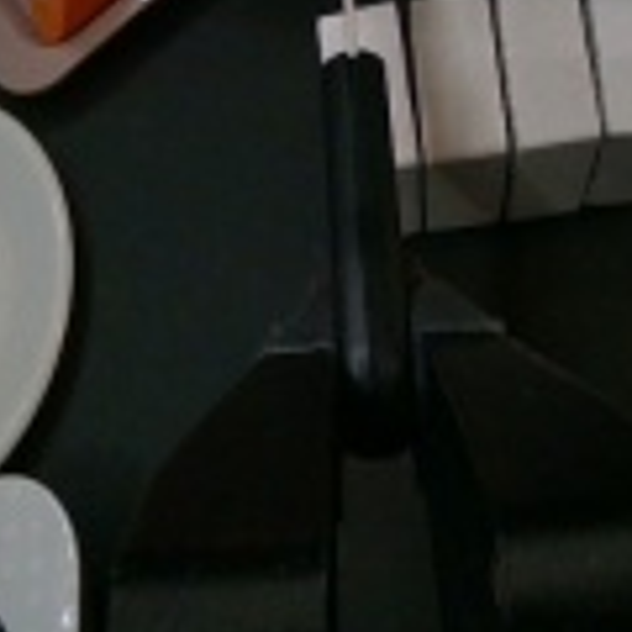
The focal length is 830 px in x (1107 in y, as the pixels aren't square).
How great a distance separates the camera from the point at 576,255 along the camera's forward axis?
25.1 centimetres

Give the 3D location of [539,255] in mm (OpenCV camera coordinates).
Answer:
(69, -14, 253)

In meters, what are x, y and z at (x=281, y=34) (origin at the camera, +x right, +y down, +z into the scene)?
(-0.012, -0.072, 0.276)

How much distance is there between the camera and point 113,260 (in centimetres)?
26.6

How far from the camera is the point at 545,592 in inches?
2.96

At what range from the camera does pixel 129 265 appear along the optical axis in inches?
10.43

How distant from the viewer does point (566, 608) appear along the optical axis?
0.075 m

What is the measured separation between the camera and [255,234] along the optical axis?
0.861 ft

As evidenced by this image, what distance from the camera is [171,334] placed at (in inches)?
10.19

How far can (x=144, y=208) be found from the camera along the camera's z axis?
0.268 m

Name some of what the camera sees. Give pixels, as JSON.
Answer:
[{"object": "white blocks", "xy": [550, 81]}, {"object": "paring knife", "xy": [344, 144]}]

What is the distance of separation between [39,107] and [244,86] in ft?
0.233
